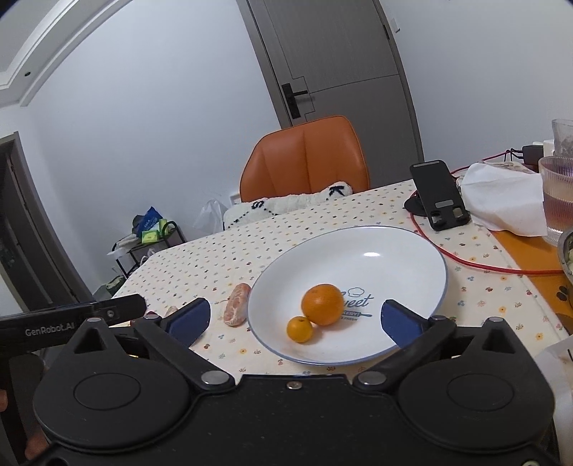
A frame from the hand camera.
Operator: Considering the location of the small orange at (299,328), what displacement along the camera's left/right, up/down and forward/back would the white plate at (412,251) need to reach it? In cm, please.
Robot: 12.5cm to the left / 6.8cm down / 3.9cm back
Operator: Reply with right or left: which side of the large orange at (322,304) is the white plate at (412,251) on in the image?
Robot: right
Operator: Does the small orange at (299,328) measure under 1cm across?
Robot: no
